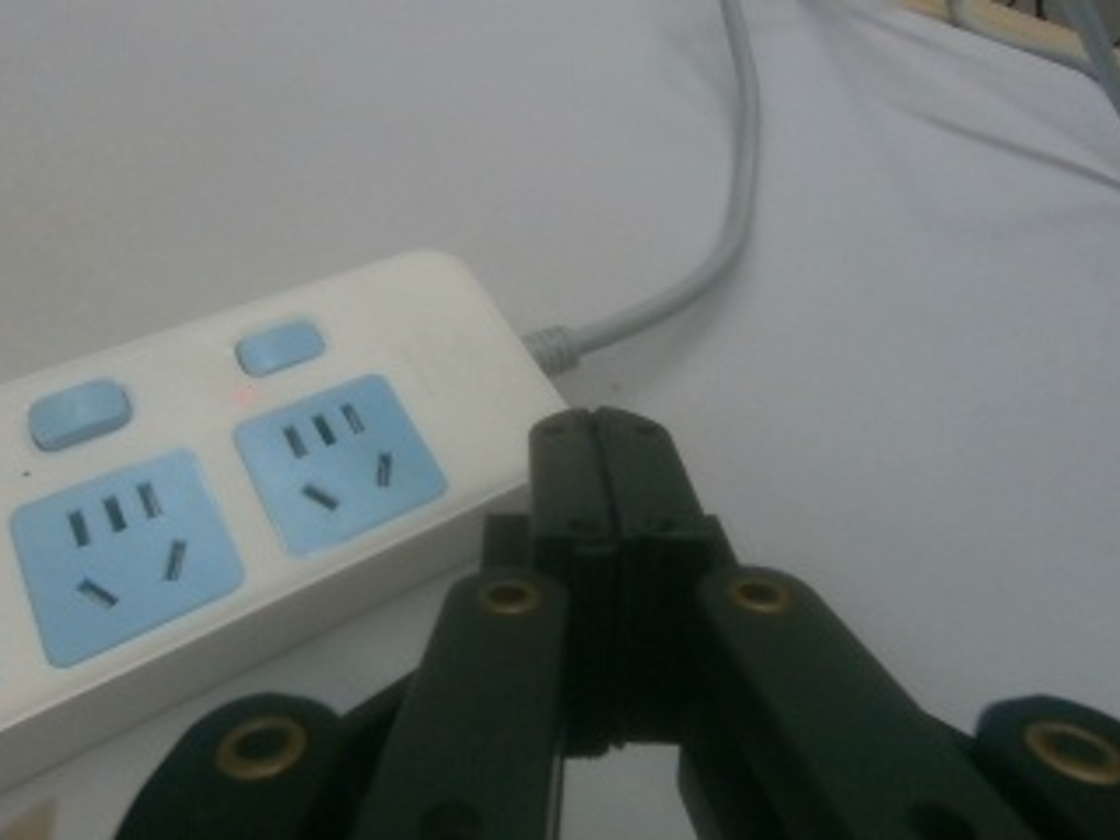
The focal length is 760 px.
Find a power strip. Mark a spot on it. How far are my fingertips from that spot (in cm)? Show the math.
Where the fingertips would meet: at (584, 464), depth ≈ 11.2 cm
Power strip: at (75, 540), depth ≈ 14.0 cm
Ahead = object depth − fingertip depth = 14.0 − 11.2 = 2.8 cm
Right of the fingertips ≈ -9.2 cm
Down from the fingertips ≈ 1.6 cm
Straight-line distance = √(ahead² + right² + down²) = √(2.8² + (-9.2)² + 1.6²) = 9.7 cm
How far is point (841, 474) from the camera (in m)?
0.207
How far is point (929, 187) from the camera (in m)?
0.282
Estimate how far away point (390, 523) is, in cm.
15.0
